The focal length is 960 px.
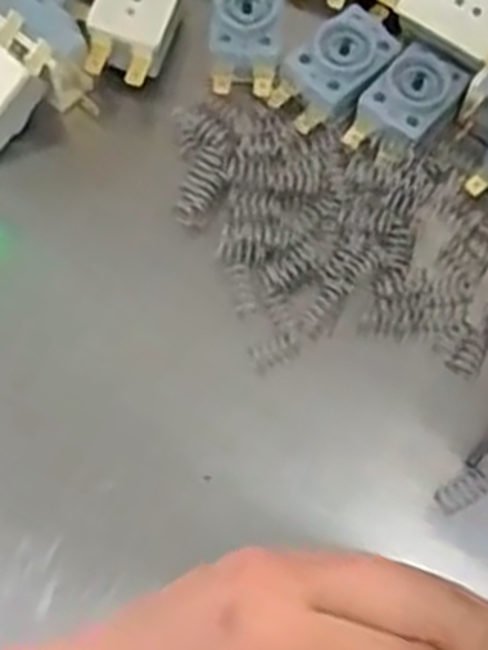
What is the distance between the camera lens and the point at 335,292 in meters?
0.339

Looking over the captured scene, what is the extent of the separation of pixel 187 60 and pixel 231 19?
33 mm

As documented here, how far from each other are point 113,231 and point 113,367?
5.3cm

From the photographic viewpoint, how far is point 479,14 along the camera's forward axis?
34.6 centimetres

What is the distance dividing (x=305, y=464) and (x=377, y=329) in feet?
0.177

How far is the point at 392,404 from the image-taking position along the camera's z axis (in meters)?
0.331

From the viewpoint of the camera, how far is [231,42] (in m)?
0.365

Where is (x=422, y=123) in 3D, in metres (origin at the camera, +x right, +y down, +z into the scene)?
(0.064, -0.072, 0.351)

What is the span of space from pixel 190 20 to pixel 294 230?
103 millimetres

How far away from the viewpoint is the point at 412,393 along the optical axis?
33.1 cm

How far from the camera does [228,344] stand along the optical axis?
334 mm

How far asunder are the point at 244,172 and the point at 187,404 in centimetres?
8.8

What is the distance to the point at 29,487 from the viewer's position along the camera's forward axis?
1.061 ft

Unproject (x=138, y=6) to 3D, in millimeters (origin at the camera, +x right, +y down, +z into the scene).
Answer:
(-37, -114, 366)

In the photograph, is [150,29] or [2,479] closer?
[2,479]

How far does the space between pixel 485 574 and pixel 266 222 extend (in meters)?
0.144

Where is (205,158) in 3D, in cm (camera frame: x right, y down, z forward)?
(-1.3, -5.9, 35.7)

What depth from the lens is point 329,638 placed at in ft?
0.734

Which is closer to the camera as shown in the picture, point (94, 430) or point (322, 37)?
point (94, 430)

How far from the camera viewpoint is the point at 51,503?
1.052 ft
